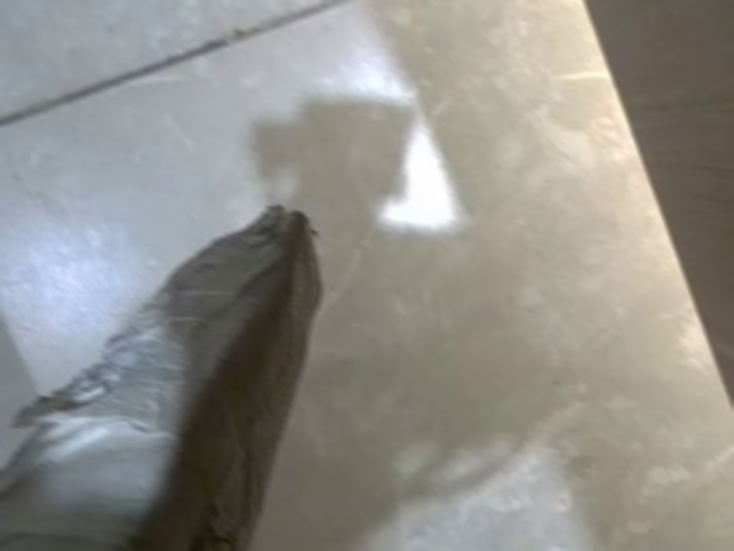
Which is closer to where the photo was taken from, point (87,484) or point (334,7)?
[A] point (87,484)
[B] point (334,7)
A
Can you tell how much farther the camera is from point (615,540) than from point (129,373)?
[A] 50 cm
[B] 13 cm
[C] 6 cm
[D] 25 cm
A
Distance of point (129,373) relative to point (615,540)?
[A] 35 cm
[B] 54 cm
B
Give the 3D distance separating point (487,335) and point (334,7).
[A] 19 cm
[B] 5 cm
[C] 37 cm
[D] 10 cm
A
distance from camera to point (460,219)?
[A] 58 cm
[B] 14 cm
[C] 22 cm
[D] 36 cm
A
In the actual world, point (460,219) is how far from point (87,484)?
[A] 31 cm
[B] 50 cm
B
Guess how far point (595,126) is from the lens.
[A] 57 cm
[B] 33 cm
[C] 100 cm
A
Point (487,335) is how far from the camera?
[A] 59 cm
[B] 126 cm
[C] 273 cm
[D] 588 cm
A
